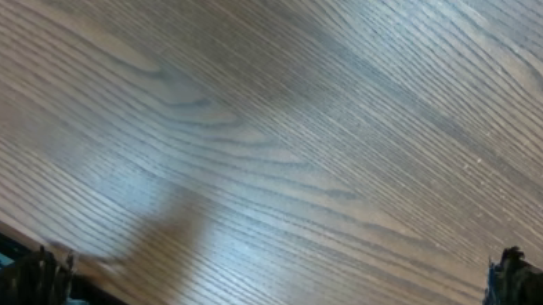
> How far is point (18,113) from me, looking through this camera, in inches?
about 14.2 inches
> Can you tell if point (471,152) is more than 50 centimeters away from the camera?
no
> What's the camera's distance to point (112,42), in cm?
about 33.5 centimeters
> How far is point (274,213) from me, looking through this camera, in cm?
about 37.9 centimeters
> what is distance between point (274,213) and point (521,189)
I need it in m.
about 0.202 meters
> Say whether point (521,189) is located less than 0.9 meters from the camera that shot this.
yes
